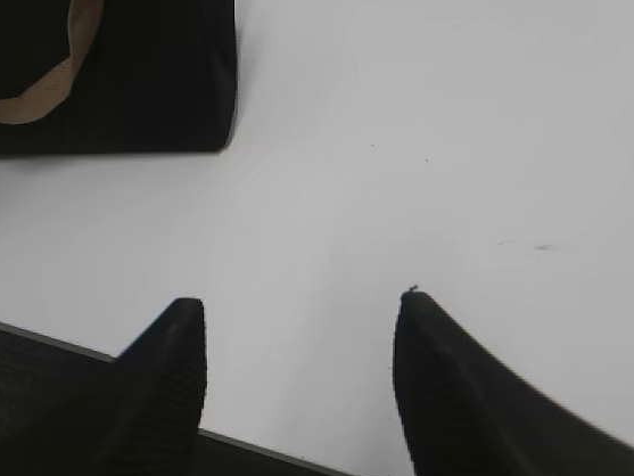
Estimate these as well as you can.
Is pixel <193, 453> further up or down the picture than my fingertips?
down
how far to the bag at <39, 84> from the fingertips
32.8 cm
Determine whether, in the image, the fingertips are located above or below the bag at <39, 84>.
below
